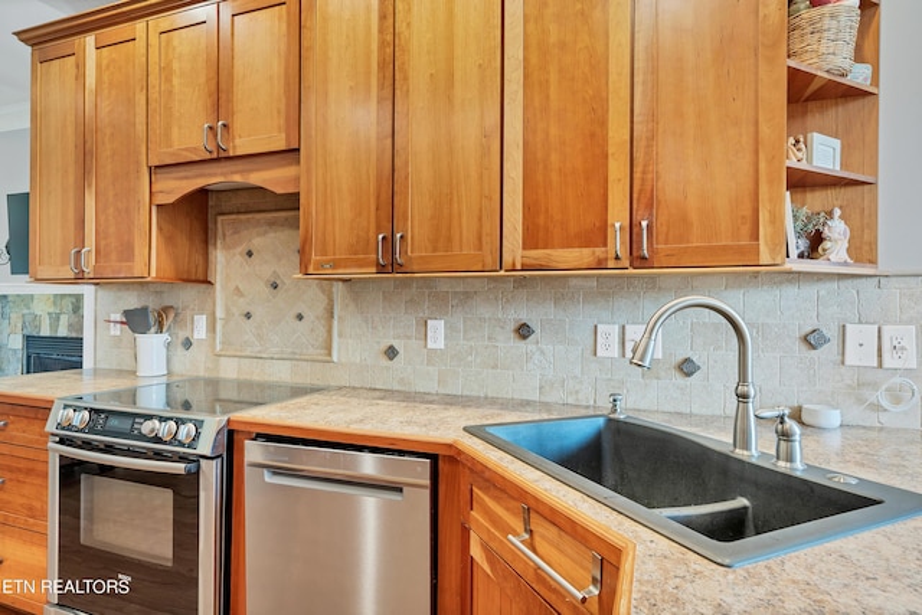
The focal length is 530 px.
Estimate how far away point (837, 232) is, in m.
1.531
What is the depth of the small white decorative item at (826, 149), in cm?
152.0
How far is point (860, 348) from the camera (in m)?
1.566
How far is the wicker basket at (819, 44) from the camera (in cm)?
145.3
